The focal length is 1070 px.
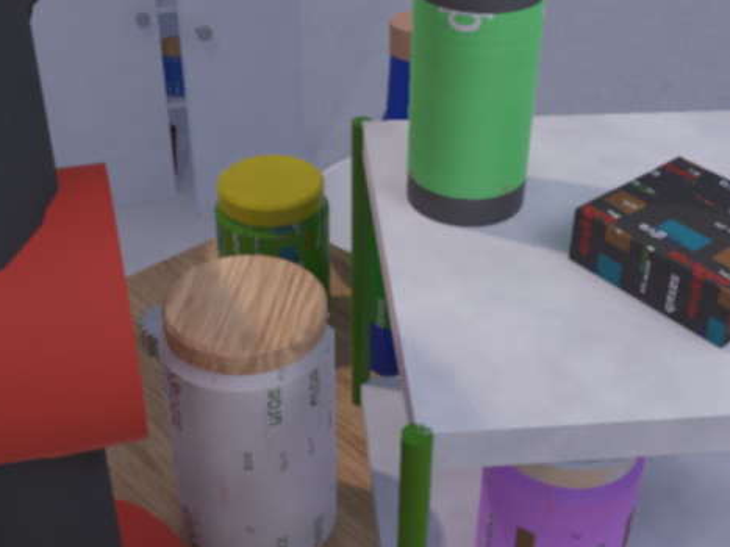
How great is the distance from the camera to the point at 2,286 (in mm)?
362

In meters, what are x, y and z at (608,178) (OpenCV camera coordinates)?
(0.118, -0.046, 0.511)

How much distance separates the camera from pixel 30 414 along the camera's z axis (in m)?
0.37

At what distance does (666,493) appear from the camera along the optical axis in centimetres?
58.4

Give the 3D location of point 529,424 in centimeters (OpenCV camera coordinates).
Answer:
(5.7, 5.3, 37.4)

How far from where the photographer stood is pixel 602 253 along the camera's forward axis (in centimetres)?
43.7

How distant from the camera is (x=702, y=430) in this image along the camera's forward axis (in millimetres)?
381

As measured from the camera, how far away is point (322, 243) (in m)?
0.67

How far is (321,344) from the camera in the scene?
1.653ft

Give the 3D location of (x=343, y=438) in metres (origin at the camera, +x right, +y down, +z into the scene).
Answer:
(-0.013, 0.098, 0.643)

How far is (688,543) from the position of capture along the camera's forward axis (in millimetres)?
556

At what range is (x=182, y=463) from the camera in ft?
1.74
